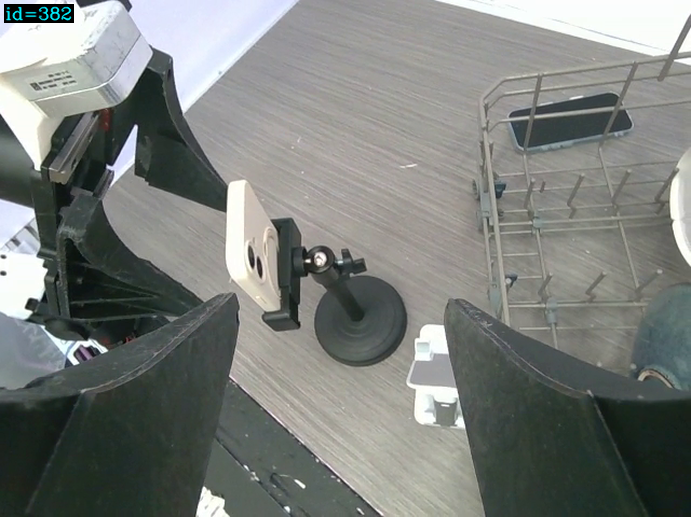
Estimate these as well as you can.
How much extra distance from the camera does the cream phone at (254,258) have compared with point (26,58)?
My estimate is 13.0 centimeters.

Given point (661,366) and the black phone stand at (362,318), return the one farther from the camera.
The black phone stand at (362,318), I'd say.

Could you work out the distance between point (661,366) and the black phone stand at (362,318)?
I'd say 29.0 centimeters.

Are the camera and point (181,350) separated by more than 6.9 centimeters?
Yep

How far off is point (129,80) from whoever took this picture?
Estimated at 17.1 centimeters.

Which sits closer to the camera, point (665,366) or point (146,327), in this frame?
Going with point (665,366).

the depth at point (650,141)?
It's about 53.6 centimeters away.

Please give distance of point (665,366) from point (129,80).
Roughly 35.1 centimeters.

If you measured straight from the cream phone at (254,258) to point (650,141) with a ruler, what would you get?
Approximately 53.8 centimeters.

